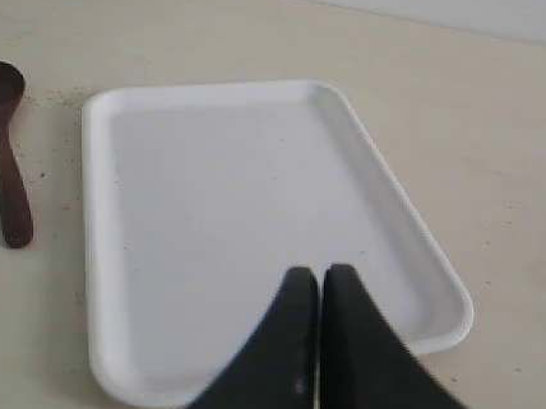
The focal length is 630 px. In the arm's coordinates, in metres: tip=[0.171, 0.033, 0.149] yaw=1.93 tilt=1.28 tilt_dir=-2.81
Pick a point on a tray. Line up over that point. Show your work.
Tray: at (240, 195)
Going straight down, the gripper lands: below the picture
Offset right in the picture ~ -0.033 m
Offset up in the picture ~ 0.229 m
Picture right, in the arm's axes = (cos(yaw), sin(yaw)) = (cos(1.93), sin(1.93)) = (-0.352, 0.936)
Picture up, in the arm's axes = (-sin(yaw), cos(yaw)) = (-0.936, -0.352)
Move = offset right * picture right + offset up * picture up = -0.033 * (-0.352, 0.936) + 0.229 * (-0.936, -0.352) = (-0.203, -0.111) m
Goal = tip + move = (0.171, 0.033) + (-0.203, -0.111) = (-0.032, -0.078) m
Distance to move = sqrt((-0.203)**2 + (-0.111)**2) = 0.231 m
Lined up already (within 0.02 m)? 0.231 >= 0.02, so no
